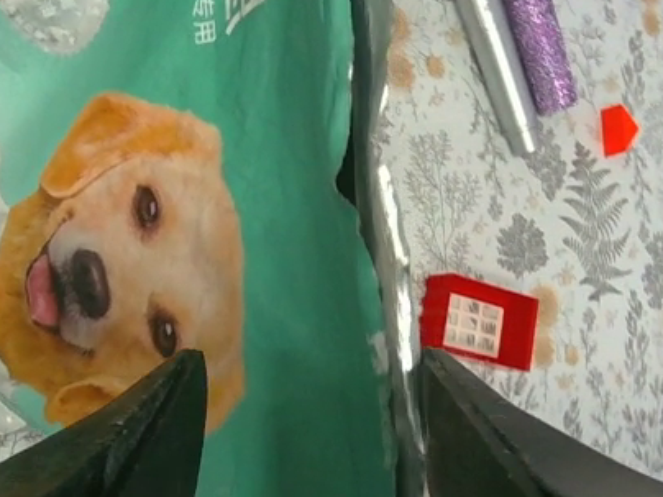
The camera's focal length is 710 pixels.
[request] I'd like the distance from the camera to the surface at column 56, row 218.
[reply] 22.6 centimetres.
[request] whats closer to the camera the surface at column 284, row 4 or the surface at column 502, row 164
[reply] The surface at column 284, row 4.
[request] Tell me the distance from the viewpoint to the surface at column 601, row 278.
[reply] 70.2 centimetres.
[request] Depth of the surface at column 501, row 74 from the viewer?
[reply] 63.2 centimetres.
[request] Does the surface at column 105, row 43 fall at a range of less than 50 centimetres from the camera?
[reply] Yes.
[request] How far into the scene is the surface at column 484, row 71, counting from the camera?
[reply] 63.9 centimetres.
